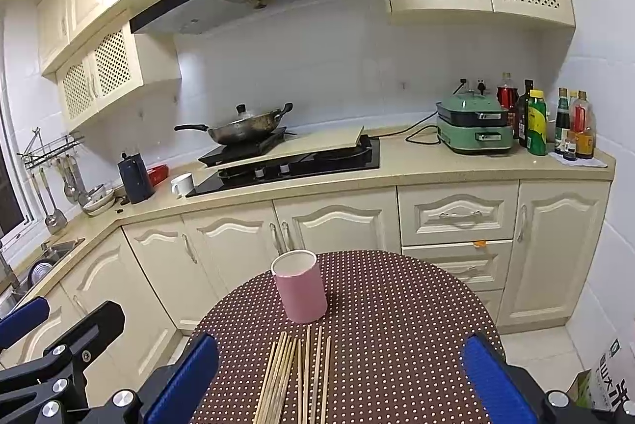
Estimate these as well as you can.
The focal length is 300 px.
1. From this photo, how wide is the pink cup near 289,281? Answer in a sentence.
I'd say 75 mm.
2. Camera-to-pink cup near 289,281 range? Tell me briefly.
Close to 480 mm.
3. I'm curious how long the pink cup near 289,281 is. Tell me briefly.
Roughly 132 mm.
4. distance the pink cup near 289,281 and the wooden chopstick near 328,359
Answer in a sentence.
They're about 138 mm apart.
